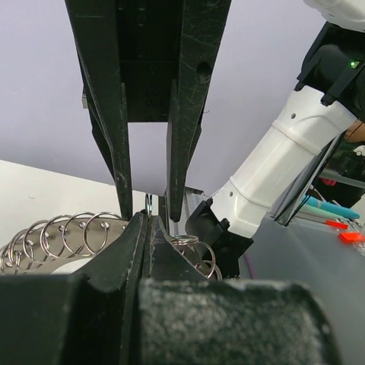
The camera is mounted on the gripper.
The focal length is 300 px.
### Guess how far the spot at pixel <245, 41> is from the lens. (Unit: cm) Answer in a sentence.
The depth is 58.2 centimetres.

### Which sits in front relative to the camera, the spot at pixel <198, 146> or the spot at pixel <303, 153>? Tell me briefly.
Closer: the spot at pixel <303, 153>

### Where along the depth axis is the spot at pixel <138, 14>, counting from the camera in cm? Answer in a sentence.
It's roughly 14.0 centimetres from the lens.

